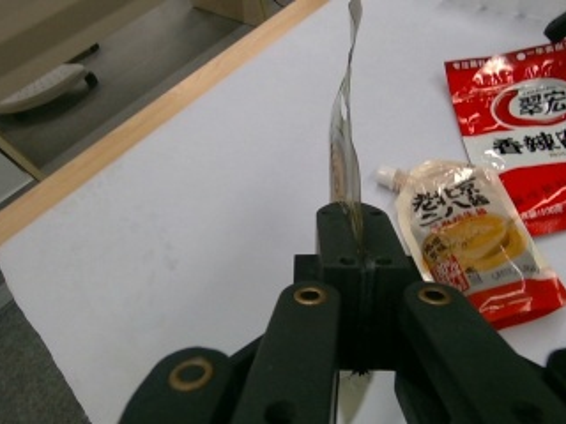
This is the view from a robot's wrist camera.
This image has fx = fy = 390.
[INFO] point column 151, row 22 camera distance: 209.3 centimetres
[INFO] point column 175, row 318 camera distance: 33.0 centimetres
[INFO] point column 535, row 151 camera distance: 33.0 centimetres
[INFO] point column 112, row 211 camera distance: 42.4 centimetres
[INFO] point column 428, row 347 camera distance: 6.0 centimetres
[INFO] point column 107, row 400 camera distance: 30.3 centimetres
